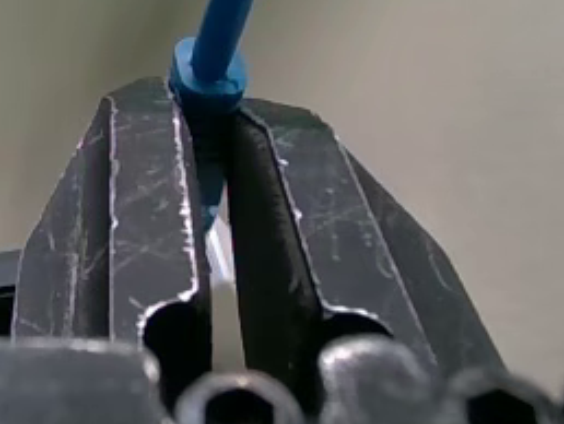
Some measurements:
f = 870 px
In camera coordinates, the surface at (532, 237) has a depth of 14.3 centimetres.
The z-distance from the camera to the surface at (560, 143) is 14.6 centimetres.
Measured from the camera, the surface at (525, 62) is 15.3 centimetres away.
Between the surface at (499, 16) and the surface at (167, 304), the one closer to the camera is the surface at (167, 304).
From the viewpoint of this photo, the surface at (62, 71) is 20.4 centimetres away.
